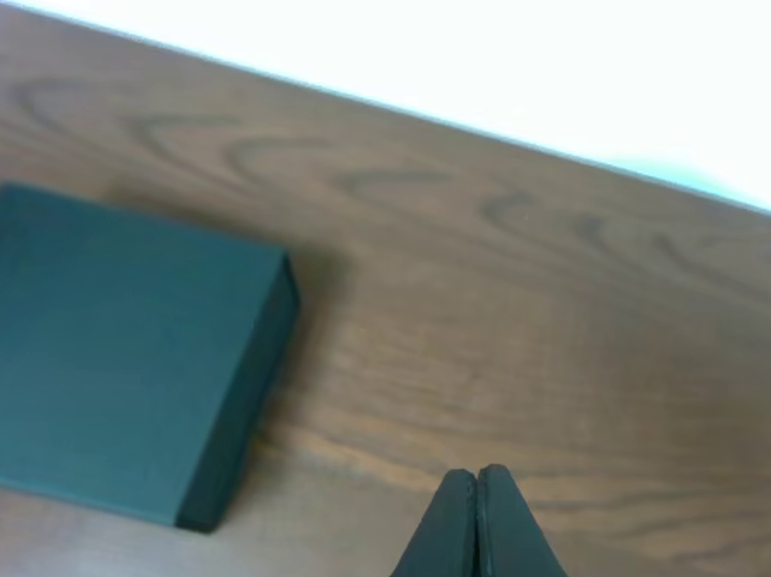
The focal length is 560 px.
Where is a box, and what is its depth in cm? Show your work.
Location: (108, 314)
Opposite edges: (63, 499), (130, 213)
Apparent size = √((130 − 63)² + (499 − 213)²) = 294 px
Real size ≈ 18.3 cm
Depth = focal length × real size / apparent size = 560 × 18.3 / 294 = 34.9 cm
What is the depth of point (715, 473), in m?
0.44
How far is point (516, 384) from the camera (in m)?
0.45
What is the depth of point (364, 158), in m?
0.53
